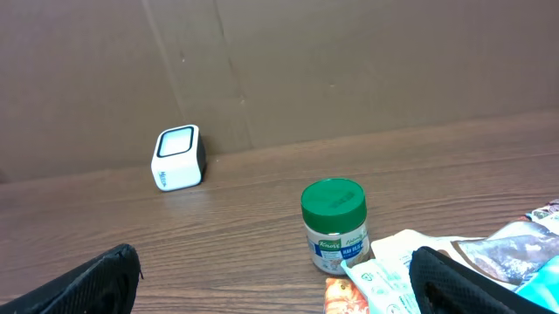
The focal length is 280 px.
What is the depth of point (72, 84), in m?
0.643
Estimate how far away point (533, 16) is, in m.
0.467
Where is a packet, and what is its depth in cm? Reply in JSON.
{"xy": [379, 276], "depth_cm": 24.0}
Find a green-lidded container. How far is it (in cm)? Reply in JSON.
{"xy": [333, 199], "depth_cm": 28.1}
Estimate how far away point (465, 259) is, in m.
0.254
